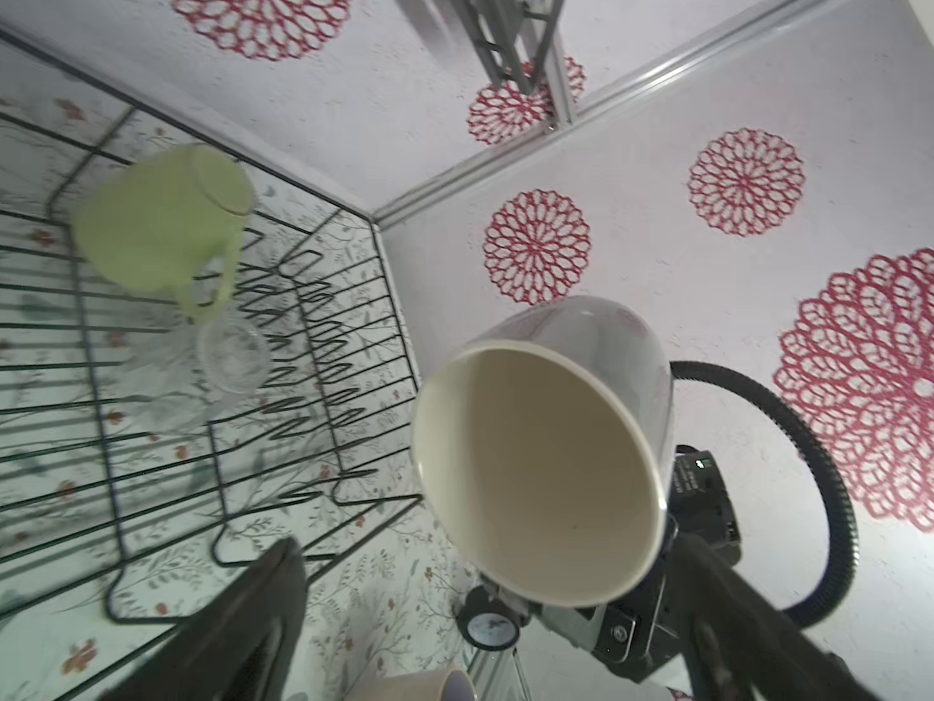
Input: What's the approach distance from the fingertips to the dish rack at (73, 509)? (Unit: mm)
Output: 128 mm
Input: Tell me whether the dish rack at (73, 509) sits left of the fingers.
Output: Yes
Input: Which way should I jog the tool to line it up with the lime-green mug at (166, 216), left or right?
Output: Left
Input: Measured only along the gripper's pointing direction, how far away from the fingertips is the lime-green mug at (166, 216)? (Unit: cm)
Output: 23 cm
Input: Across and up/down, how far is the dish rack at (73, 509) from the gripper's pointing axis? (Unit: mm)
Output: Left 271 mm / down 137 mm
